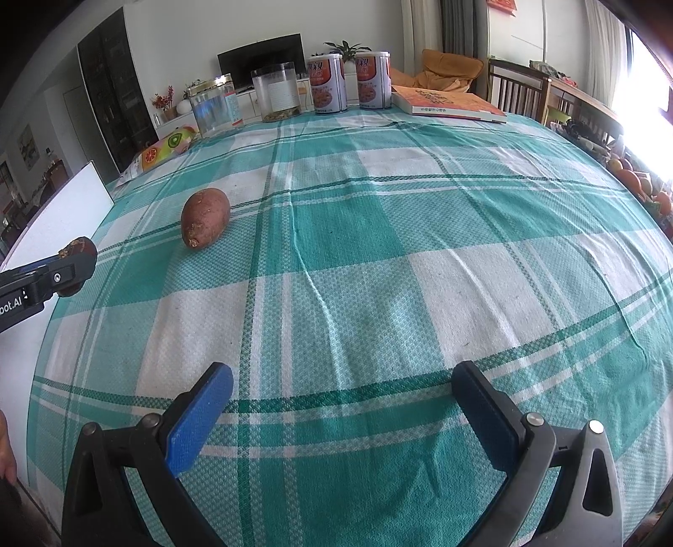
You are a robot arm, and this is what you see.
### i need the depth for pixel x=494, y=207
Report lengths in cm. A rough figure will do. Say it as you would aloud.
eighteen centimetres

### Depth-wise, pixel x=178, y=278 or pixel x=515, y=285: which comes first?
pixel x=515, y=285

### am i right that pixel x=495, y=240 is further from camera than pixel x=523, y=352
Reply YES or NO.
YES

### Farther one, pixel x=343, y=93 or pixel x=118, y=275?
pixel x=343, y=93

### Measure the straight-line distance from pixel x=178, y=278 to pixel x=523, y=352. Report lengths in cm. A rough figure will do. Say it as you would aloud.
twenty-three centimetres

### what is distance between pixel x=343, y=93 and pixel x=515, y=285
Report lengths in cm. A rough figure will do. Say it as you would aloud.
forty-four centimetres

